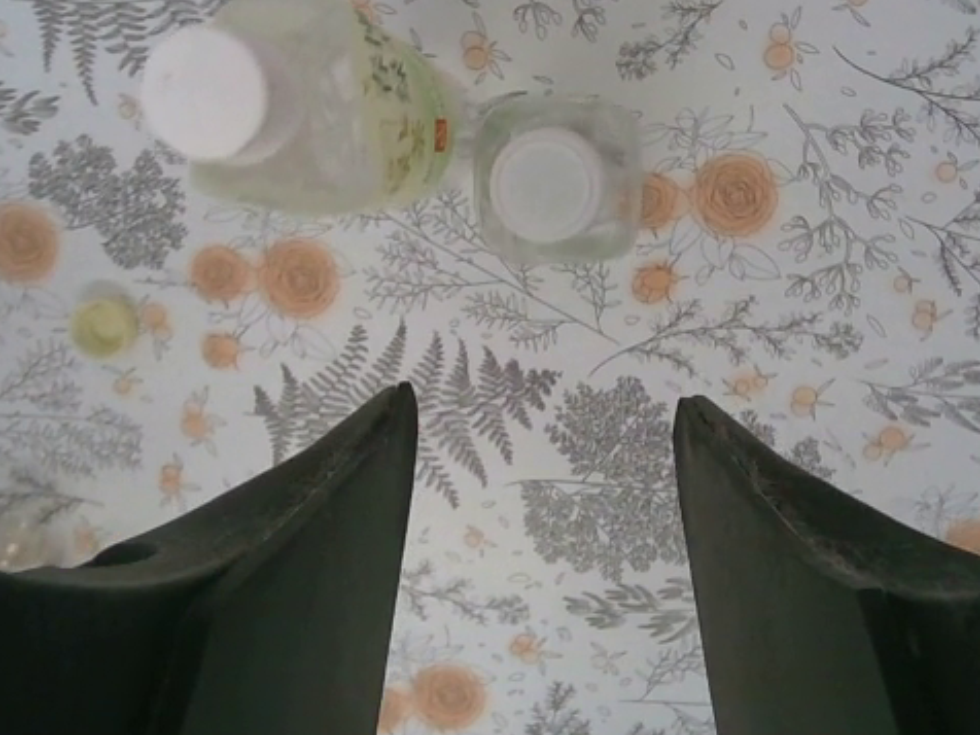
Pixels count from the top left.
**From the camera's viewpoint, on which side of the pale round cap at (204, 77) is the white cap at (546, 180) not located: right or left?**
left

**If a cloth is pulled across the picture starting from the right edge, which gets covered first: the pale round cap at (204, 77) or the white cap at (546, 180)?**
the white cap

